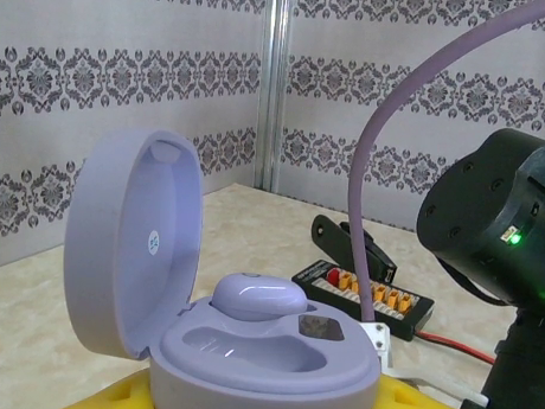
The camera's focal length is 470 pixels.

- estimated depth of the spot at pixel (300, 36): 86 cm
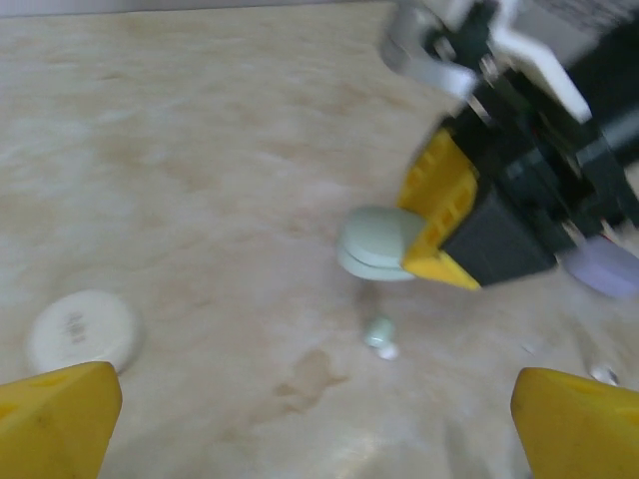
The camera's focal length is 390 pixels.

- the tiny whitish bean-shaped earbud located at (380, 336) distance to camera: 24 cm
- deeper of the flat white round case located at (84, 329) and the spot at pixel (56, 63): the spot at pixel (56, 63)
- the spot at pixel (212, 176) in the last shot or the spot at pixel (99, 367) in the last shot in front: the spot at pixel (99, 367) in the last shot
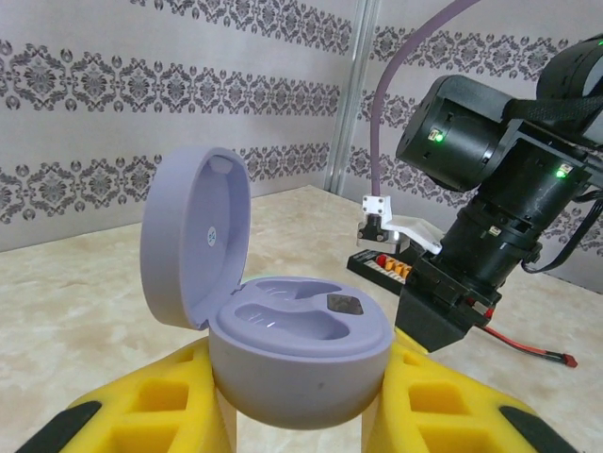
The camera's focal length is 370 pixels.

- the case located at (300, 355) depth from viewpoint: 6 cm
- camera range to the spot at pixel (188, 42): 54 cm
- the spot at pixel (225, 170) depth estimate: 10 cm
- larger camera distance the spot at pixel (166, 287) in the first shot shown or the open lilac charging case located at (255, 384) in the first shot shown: the spot at pixel (166, 287) in the first shot shown
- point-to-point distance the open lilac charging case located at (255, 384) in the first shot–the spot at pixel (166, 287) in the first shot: 5 cm
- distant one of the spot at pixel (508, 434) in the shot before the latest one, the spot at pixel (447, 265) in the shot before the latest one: the spot at pixel (508, 434) in the shot before the latest one
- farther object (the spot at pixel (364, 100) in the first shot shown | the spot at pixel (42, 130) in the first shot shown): the spot at pixel (364, 100) in the first shot shown
